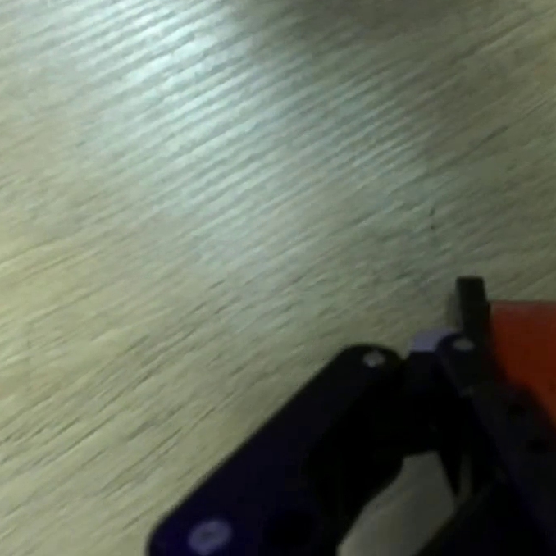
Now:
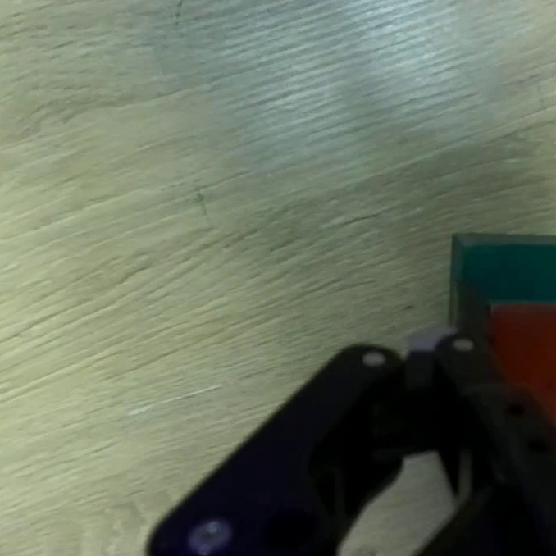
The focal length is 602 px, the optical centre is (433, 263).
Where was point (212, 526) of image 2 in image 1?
on the gripper
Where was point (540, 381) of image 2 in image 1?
moved
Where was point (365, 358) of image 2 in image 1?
on the gripper
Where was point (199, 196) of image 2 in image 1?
hidden
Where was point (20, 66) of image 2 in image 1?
[238, 352]
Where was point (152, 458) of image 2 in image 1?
out of view
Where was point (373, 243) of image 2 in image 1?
out of view
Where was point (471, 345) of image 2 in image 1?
on the gripper
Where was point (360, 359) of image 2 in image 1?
on the gripper
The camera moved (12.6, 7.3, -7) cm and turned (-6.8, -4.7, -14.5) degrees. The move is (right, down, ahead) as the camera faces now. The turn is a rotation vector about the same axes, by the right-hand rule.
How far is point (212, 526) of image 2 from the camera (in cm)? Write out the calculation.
Same point in image 1: it moves with the camera, so can't triangulate
Depth ≈ 7.9 cm
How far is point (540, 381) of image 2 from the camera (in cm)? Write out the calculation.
Same point in image 1: it moved, so can't triangulate
Depth ≈ 14.6 cm
